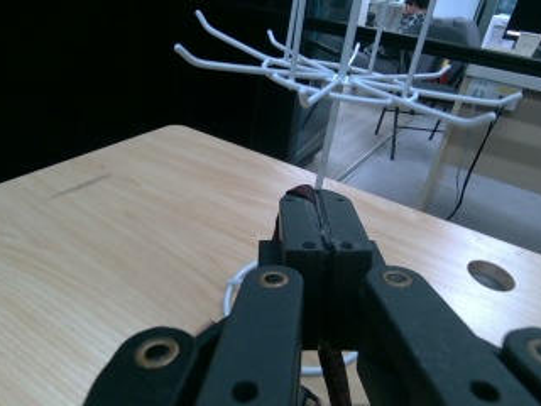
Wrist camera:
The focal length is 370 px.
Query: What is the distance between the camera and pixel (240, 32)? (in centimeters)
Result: 130.8 cm.
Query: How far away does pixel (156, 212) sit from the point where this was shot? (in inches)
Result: 17.2 in.
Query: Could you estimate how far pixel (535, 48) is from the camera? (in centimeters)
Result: 119.3 cm.
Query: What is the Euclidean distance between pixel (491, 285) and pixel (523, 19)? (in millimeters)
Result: 1383 mm.
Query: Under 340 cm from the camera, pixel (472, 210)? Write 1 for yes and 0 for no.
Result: 1
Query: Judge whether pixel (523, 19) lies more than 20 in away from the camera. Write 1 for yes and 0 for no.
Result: 1
